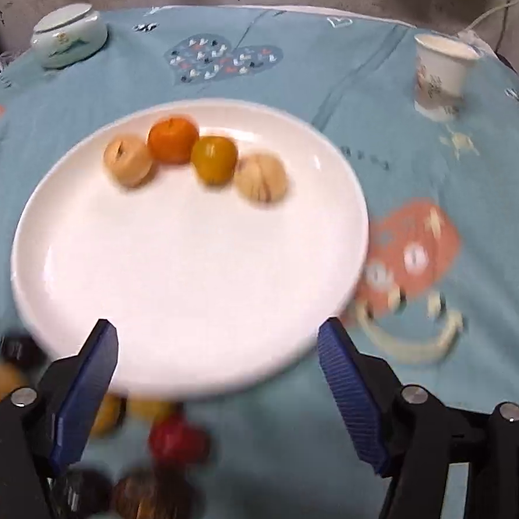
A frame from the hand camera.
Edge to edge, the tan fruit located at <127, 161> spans 0.040 m.
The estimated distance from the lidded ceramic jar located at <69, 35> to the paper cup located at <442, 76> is 0.523 m.
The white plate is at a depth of 0.237 m.
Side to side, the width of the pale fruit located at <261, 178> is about 0.040 m.
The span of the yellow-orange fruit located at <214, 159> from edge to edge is 0.037 m.
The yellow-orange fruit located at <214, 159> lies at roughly 0.268 m from the camera.
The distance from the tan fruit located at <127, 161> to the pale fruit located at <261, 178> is 0.109 m.
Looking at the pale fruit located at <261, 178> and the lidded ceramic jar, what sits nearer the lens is the pale fruit.
